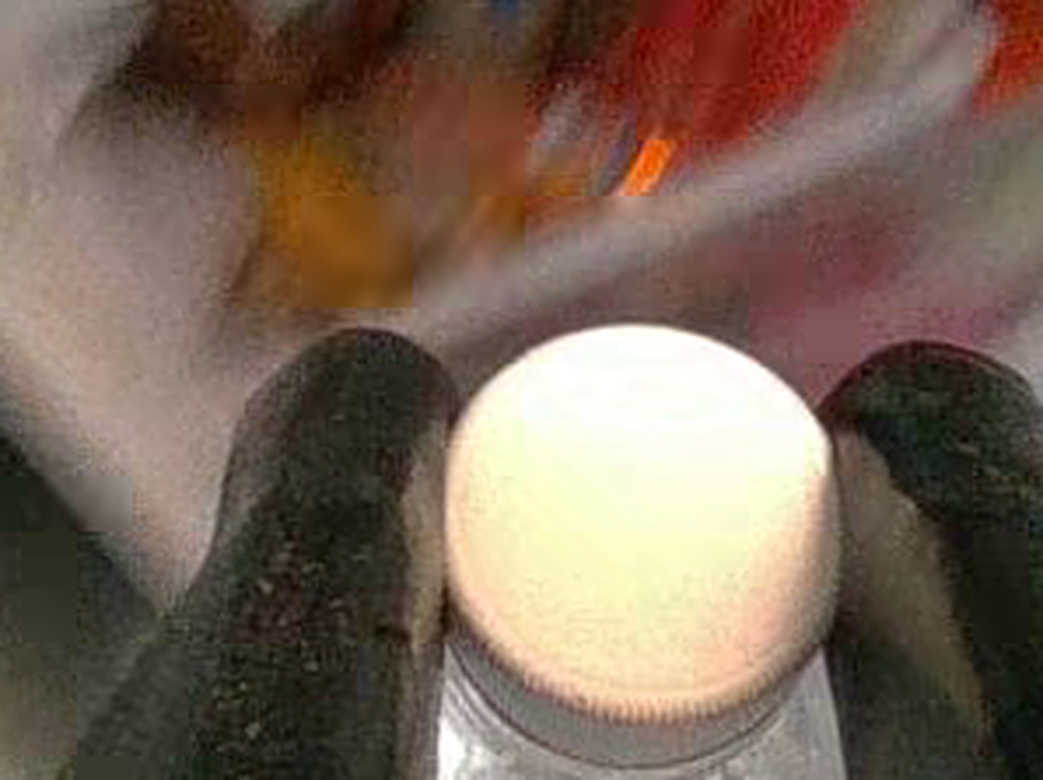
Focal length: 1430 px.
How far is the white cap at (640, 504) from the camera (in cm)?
9.2
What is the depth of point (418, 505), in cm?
8.2
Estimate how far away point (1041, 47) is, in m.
0.412
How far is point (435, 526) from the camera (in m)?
0.084
